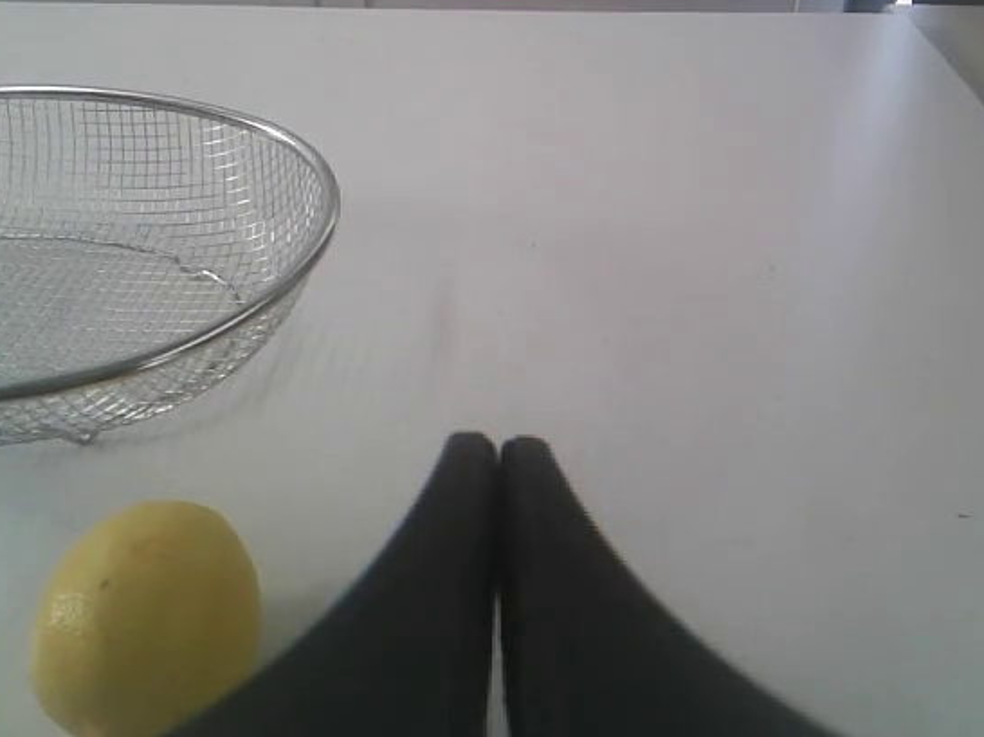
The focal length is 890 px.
Determine the left-right offset of the yellow lemon from the fingertips.
1) right: 89 millimeters 2) left: 89 millimeters
2
find the forward offset of the yellow lemon from the fingertips along the gripper's axis
1) 164 millimeters 2) 39 millimeters 3) 80 millimeters 4) 19 millimeters
3
Find how much the yellow lemon is above or below the end effector axis, per the wrist camera.
1) down: 91 millimeters 2) up: 91 millimeters
1
